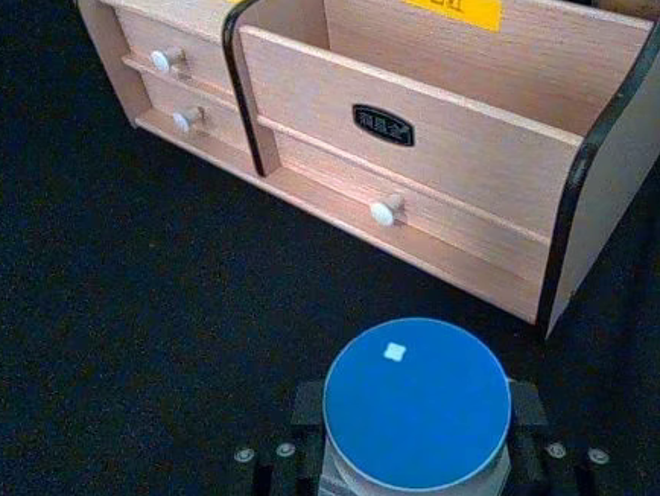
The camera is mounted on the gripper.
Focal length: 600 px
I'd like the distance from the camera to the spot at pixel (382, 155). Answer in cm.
25 centimetres
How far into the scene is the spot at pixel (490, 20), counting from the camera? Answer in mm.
239 millimetres
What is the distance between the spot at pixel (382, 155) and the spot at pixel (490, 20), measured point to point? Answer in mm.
72 millimetres
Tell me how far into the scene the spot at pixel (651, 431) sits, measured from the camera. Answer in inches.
8 inches
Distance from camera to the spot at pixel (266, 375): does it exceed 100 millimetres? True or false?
True
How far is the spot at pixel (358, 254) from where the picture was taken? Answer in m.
0.29 metres
